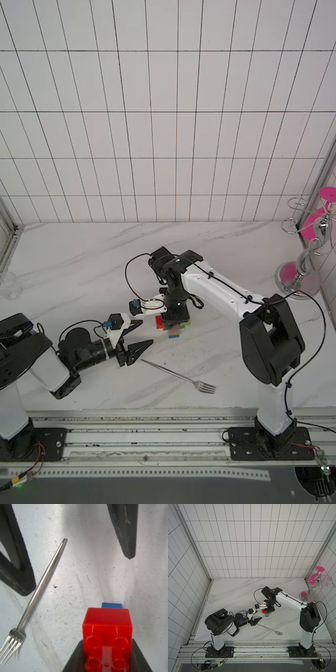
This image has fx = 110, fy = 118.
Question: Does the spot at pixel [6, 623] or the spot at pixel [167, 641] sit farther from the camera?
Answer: The spot at pixel [6, 623].

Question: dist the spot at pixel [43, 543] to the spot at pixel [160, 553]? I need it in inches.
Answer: ~6.7 in.

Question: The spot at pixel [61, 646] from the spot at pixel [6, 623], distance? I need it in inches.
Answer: ~4.0 in.

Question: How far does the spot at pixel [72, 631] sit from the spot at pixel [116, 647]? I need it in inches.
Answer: ~5.8 in.

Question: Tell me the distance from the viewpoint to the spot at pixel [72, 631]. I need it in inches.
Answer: ~8.2 in.

